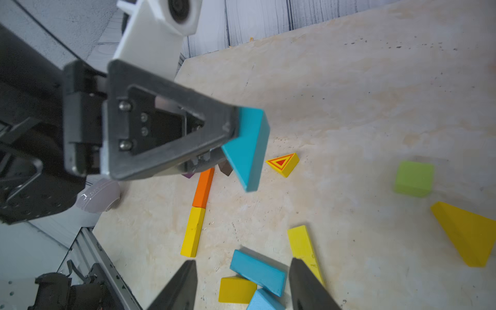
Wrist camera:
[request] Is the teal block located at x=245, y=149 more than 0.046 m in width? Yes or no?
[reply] no
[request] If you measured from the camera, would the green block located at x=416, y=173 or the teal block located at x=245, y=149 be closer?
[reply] the teal block
